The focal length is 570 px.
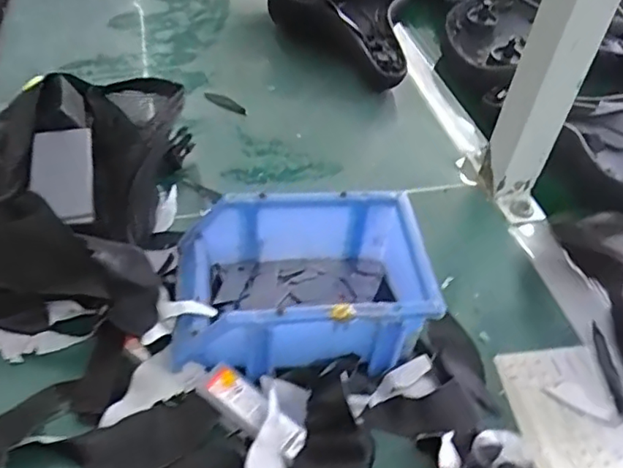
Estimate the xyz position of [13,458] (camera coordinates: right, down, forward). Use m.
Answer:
(-0.185, 0.139, 0.357)

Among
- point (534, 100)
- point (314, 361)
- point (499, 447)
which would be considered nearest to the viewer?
point (499, 447)

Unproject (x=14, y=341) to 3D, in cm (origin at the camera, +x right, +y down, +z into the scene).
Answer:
(-21.7, 7.8, 42.0)

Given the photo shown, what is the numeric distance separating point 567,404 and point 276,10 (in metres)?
0.646

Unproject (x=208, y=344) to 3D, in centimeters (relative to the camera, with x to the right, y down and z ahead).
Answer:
(-6.7, 7.2, 37.4)

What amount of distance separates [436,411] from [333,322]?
94 millimetres

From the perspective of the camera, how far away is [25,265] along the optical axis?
0.426m

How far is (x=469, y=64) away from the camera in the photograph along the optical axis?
0.716m

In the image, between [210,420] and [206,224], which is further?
[206,224]

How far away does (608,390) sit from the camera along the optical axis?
42.5 centimetres

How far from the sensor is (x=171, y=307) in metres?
0.399

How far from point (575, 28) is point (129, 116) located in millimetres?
456

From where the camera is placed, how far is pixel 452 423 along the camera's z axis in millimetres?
385

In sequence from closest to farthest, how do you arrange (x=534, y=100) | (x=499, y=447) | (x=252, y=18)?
(x=499, y=447), (x=534, y=100), (x=252, y=18)

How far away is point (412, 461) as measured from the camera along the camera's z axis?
0.377 meters

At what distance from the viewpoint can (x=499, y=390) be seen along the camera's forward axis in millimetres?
418

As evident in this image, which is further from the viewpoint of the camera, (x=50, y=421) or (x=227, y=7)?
(x=227, y=7)

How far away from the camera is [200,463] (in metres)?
0.367

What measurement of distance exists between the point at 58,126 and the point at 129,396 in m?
0.269

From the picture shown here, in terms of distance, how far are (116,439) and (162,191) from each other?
0.244 m

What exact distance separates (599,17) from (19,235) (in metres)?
0.478

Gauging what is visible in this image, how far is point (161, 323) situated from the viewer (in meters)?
0.398

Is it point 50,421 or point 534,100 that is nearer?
point 50,421
